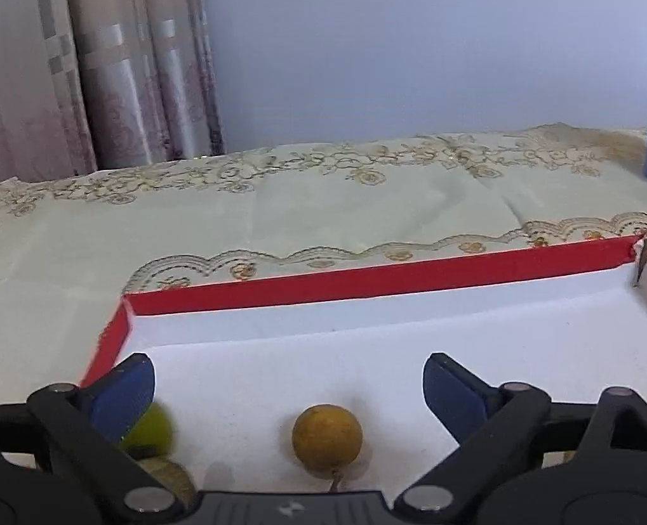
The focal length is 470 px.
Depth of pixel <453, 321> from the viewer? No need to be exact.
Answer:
25 centimetres
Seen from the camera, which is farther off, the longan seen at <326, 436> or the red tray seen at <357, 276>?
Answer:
the red tray
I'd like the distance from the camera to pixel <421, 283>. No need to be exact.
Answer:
25 centimetres
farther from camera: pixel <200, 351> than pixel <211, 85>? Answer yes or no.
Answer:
no
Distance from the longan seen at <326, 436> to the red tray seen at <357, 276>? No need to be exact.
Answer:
10 centimetres
